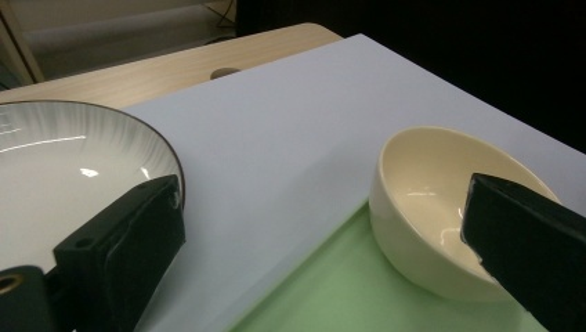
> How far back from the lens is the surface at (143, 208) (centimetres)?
7.0 cm
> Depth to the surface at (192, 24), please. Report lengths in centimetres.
170.1 cm
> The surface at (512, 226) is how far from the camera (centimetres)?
7.4 cm
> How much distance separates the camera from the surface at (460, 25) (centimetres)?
66.5 cm
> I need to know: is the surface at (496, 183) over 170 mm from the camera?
no
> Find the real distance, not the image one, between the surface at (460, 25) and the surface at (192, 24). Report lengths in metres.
1.488 m
